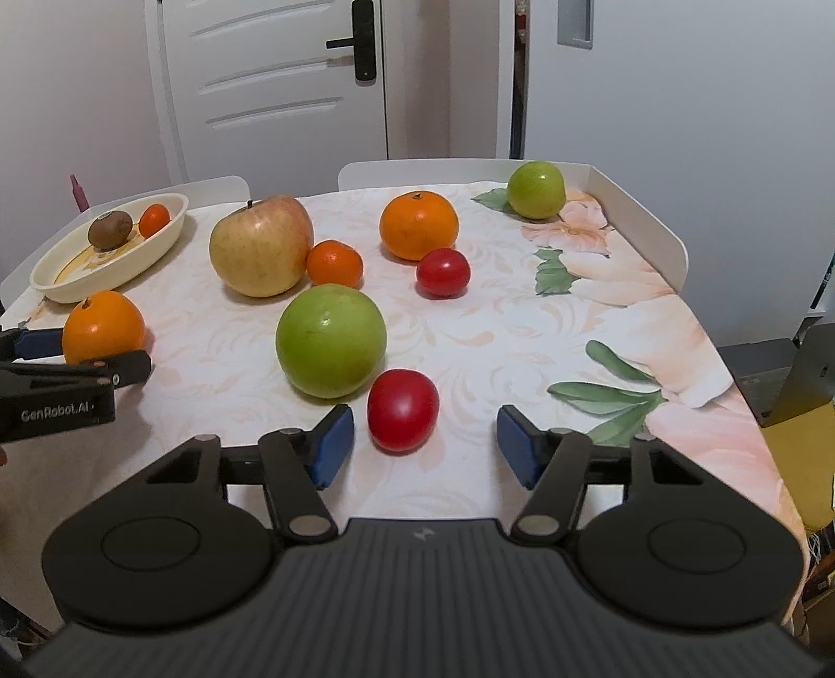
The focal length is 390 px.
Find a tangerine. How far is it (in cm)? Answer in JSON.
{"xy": [418, 222], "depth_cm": 25.9}
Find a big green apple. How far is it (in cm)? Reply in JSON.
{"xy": [332, 330], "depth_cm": 16.0}
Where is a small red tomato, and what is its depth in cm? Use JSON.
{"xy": [404, 403], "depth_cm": 14.9}
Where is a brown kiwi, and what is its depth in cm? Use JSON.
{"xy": [111, 229], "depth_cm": 30.8}
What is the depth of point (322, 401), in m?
0.18
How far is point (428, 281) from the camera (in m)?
0.23
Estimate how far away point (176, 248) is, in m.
0.32
